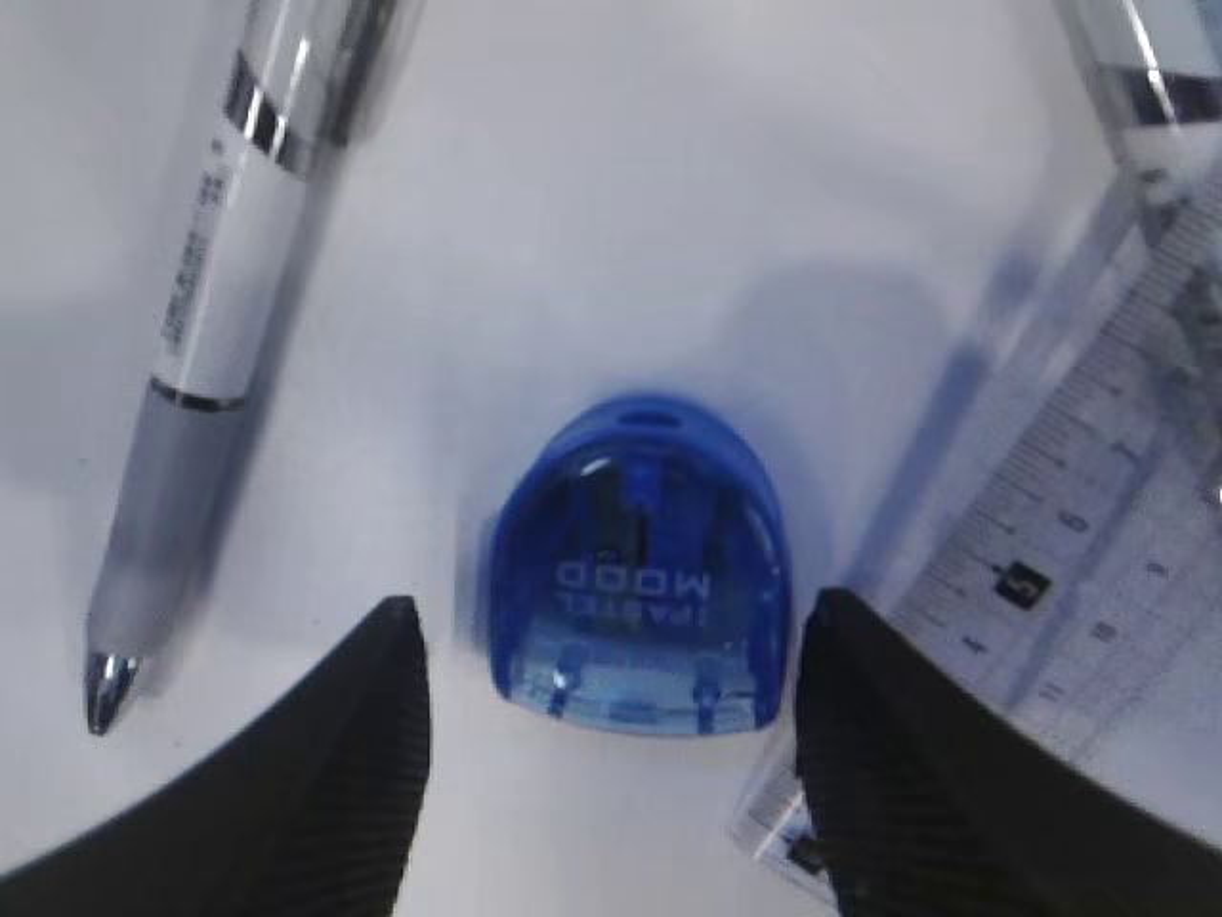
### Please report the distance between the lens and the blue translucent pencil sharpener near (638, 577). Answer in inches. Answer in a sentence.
From the viewpoint of this photo, the blue translucent pencil sharpener near (638, 577) is 4.2 inches away.

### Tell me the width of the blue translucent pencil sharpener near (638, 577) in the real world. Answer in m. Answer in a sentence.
A grasp on the blue translucent pencil sharpener near (638, 577) requires a jaw opening of about 0.035 metres.

